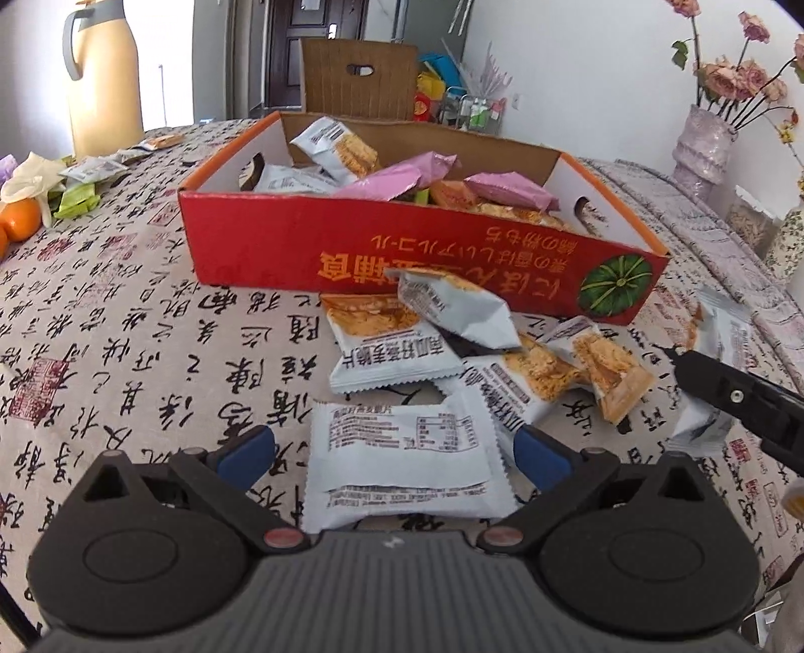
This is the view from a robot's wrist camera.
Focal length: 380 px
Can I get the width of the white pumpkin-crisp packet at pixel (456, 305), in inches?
1.0 inches
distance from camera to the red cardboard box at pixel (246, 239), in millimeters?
200 millimeters
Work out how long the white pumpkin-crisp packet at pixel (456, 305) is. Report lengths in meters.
0.071 meters
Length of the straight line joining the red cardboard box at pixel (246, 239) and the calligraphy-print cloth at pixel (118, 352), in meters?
0.103 meters
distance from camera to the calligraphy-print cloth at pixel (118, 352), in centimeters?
17.7 centimeters
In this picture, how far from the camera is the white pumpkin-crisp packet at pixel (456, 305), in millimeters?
170 millimeters
